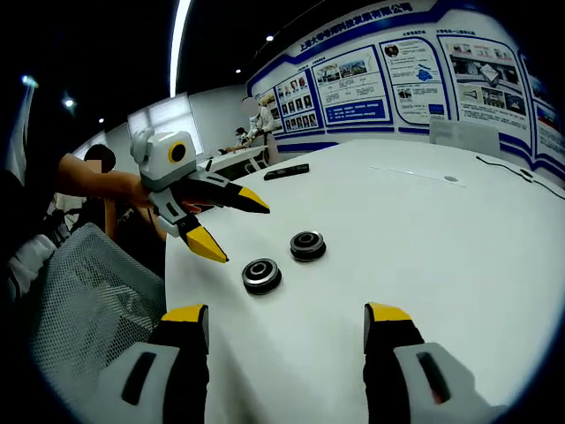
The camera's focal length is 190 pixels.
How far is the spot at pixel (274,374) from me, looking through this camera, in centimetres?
Roughly 10.8 cm from the viewpoint.
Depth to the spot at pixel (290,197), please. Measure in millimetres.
It's 428 mm away.
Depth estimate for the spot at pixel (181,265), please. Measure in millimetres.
Estimated at 274 mm.
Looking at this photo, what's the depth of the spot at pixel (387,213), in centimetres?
About 27.4 cm from the camera.
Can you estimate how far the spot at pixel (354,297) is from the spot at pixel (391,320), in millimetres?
About 88 mm, straight-line.
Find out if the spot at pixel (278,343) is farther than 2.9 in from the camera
Yep
